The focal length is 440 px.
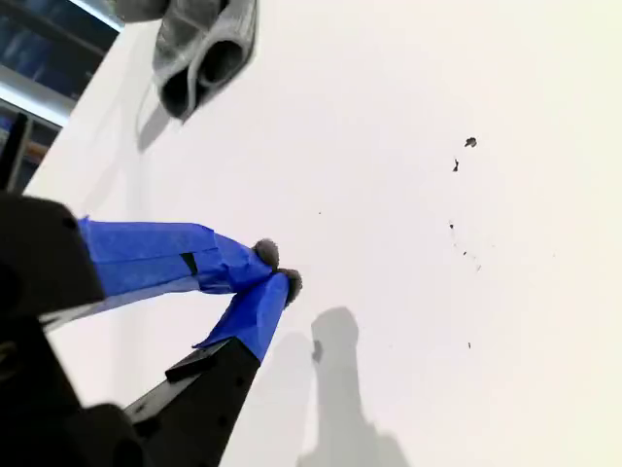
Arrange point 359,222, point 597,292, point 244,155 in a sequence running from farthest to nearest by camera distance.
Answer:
point 244,155 → point 359,222 → point 597,292

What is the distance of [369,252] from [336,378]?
4.5 centimetres

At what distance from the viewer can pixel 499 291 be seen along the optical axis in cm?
11.9

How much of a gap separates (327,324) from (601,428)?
8.7 cm

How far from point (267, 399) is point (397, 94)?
0.128m

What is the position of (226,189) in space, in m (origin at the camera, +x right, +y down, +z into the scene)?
(-0.049, -0.024, 0.244)

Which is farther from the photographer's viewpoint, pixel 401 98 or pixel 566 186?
pixel 401 98

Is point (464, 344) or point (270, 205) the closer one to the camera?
point (464, 344)

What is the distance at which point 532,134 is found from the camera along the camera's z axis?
0.128 meters

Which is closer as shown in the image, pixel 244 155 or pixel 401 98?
pixel 401 98

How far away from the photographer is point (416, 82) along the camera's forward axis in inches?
6.57

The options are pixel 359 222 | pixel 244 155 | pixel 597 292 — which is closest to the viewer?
pixel 597 292

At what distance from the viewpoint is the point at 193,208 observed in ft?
0.868

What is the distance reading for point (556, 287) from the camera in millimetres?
111

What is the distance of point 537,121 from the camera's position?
12.8cm

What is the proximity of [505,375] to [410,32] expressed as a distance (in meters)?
0.134

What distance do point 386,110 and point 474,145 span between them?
4.5cm

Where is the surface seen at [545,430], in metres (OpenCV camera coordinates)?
(0.053, 0.045, 0.101)

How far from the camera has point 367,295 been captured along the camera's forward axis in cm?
15.1

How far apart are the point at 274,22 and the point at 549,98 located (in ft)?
0.623

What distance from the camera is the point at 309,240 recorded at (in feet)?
0.594

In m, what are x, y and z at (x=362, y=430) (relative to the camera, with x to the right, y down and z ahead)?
(0.015, 0.061, 0.135)

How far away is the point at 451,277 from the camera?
0.131m
